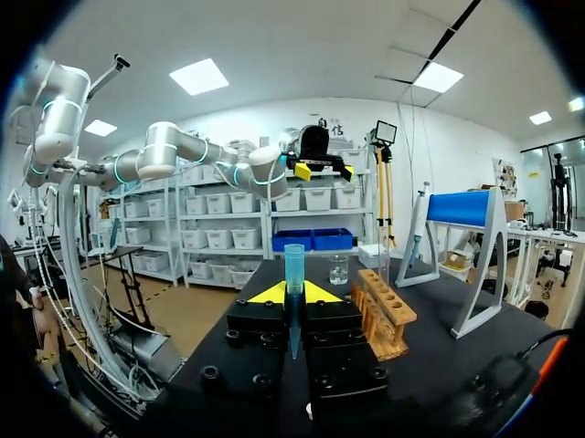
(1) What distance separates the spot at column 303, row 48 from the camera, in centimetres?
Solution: 145.6 centimetres.
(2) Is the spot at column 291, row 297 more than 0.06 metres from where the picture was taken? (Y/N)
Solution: Y.
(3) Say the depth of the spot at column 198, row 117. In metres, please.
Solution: 2.627 metres.
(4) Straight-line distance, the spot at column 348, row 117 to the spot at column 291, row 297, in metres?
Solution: 2.897 metres.
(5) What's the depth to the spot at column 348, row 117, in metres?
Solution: 2.490 metres.
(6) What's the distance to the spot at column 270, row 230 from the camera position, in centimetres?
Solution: 206.4 centimetres.
